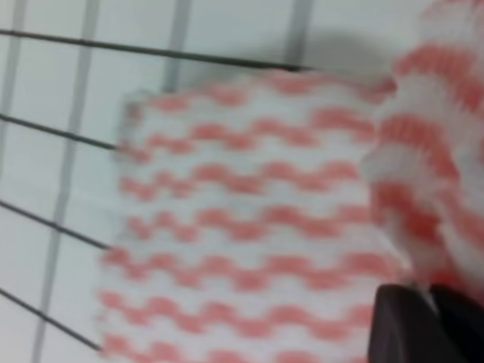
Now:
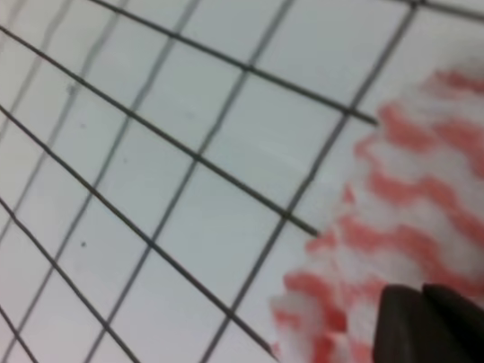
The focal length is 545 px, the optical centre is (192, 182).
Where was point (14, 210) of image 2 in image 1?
out of view
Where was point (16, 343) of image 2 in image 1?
out of view
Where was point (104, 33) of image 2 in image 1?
out of view
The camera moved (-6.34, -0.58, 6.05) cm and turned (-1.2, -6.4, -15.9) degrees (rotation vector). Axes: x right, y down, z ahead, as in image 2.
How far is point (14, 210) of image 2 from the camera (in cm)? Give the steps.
Match in image 1: out of view, so can't triangulate
Depth ~ 27.9 cm
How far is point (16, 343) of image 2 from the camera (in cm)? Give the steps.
Match in image 1: out of view, so can't triangulate
Depth ~ 26.0 cm
